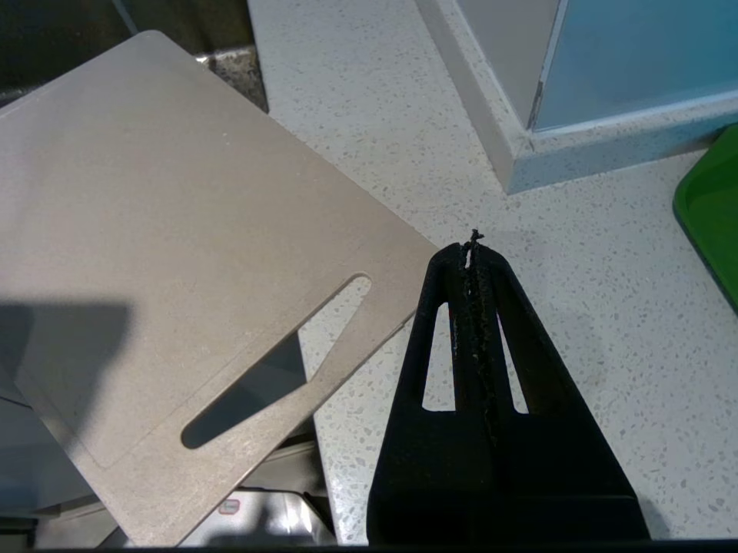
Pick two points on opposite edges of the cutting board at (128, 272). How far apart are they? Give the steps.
Physical span ≈ 24.8 cm
Edges: (15, 382), (279, 126)
Span in the image = √((279 - 15)² + (382 - 126)²) = 368 px
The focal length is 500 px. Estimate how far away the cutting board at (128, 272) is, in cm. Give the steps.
Depth = focal length · physical span / span in the image = 500 · 24.8 / 368 = 33.7 cm
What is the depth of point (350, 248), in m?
0.345
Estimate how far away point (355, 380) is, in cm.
30.6
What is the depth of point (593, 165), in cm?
36.9
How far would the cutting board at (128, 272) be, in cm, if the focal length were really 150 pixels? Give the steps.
Depth = focal length · physical span / span in the image = 150 · 24.8 / 368 = 10.1 cm
